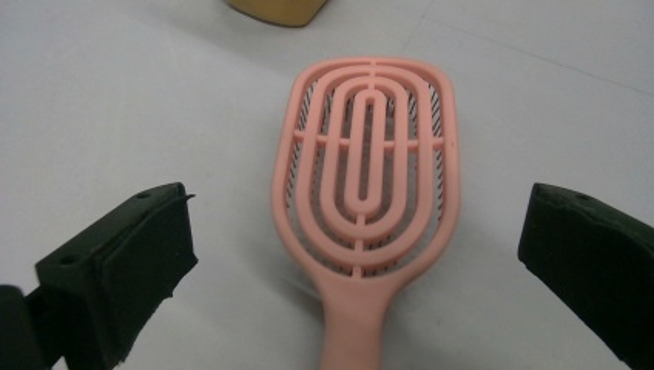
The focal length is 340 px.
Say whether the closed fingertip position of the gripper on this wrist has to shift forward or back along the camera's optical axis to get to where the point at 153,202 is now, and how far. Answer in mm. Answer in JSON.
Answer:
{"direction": "back", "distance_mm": 36}

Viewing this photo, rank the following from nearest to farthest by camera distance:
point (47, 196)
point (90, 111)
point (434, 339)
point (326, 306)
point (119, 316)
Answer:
1. point (119, 316)
2. point (326, 306)
3. point (434, 339)
4. point (47, 196)
5. point (90, 111)

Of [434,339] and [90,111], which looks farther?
[90,111]

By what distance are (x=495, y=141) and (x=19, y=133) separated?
26.2cm

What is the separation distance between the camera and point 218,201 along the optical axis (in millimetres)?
167

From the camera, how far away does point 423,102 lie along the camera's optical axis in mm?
150

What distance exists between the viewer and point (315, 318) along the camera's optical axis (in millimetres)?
145

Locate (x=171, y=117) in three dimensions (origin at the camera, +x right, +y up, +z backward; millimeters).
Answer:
(-87, 38, -188)

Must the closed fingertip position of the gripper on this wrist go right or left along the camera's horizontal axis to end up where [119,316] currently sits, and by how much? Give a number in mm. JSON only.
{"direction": "left", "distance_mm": 47}

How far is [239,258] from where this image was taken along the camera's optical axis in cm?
15.5

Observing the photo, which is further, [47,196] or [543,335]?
[47,196]

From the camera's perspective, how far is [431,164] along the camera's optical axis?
0.13 meters

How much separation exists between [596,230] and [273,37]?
20.0 cm

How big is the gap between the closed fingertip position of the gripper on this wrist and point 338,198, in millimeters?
26

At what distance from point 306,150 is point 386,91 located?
0.05 m

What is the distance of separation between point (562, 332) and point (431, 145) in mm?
99

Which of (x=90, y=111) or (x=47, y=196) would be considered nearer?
(x=47, y=196)

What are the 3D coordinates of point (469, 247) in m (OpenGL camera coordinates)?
(0.068, -0.030, -0.159)

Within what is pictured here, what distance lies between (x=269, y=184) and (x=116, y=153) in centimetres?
8.5

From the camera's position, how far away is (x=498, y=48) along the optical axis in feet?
0.69

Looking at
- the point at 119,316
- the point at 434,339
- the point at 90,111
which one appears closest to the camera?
the point at 119,316

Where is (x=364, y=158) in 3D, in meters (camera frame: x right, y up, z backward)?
(0.016, 0.011, -0.144)

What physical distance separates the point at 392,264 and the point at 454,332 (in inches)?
1.90

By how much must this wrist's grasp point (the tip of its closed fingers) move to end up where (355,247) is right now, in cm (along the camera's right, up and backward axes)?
(0.2, -1.7, -1.3)

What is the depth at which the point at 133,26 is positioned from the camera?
21.9cm

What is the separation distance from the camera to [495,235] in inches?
6.35

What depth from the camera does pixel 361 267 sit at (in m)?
0.12
